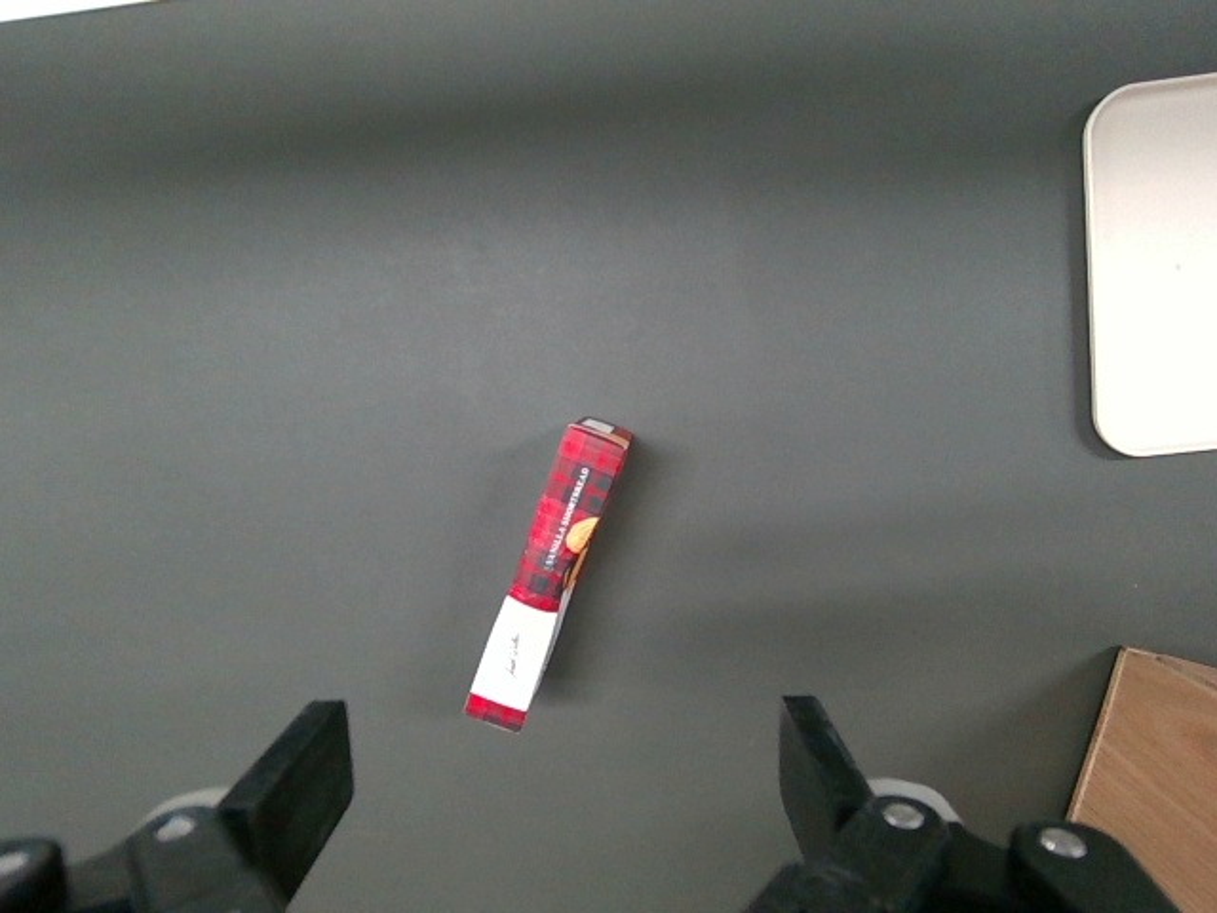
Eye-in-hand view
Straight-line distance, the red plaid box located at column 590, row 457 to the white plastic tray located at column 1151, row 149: 456 millimeters.
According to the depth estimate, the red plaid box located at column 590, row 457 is 478 millimeters from the camera.
